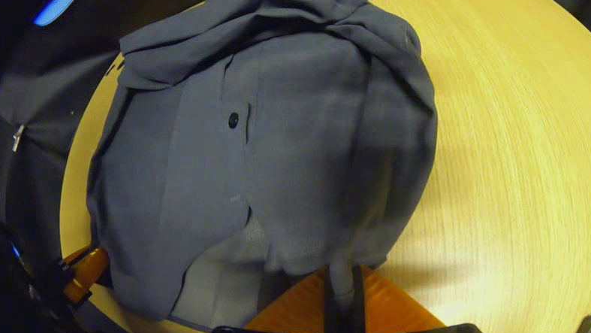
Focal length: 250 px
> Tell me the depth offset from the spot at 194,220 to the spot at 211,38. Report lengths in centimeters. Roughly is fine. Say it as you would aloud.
four centimetres
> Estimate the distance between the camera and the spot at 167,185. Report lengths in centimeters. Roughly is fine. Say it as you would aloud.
twenty-one centimetres
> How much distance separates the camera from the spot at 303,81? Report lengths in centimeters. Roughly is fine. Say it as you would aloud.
nineteen centimetres
